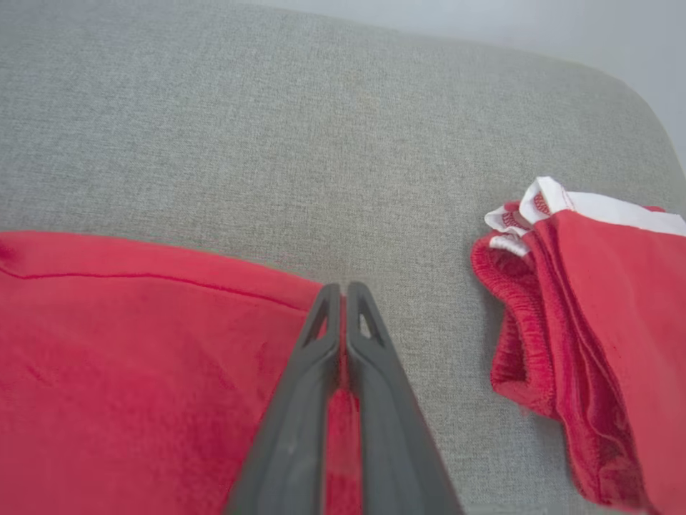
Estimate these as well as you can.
the folded red garment @ (627, 307) distance from viewpoint - 14.6 cm.
the spot at pixel (406, 300) distance from the spot at pixel (659, 227) - 15.5 cm.
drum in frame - No.
